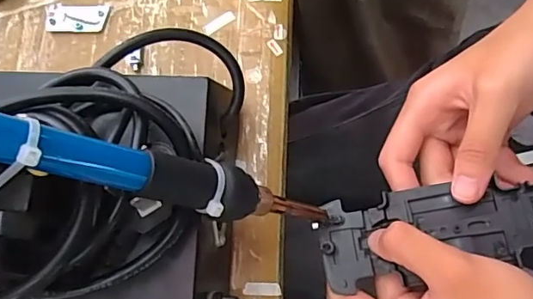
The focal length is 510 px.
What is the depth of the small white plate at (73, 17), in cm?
29.9
